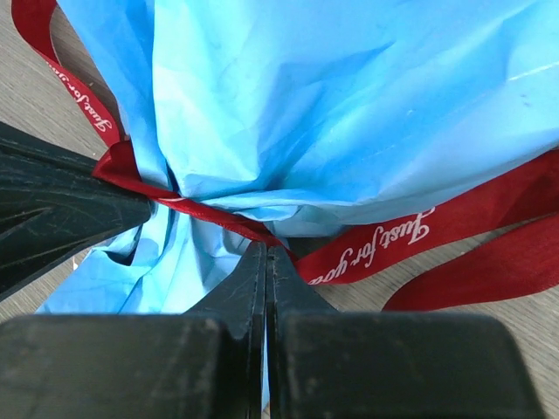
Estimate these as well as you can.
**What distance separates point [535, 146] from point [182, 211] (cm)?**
11.4 cm or so.

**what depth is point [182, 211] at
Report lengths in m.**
Depth: 0.138 m.

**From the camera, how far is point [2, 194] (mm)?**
It's roughly 106 mm from the lens.

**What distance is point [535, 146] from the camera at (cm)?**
Point [535, 146] sits about 10.6 cm away.

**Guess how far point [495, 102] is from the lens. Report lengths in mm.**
I'd say 102 mm.

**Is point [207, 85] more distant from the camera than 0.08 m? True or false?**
true

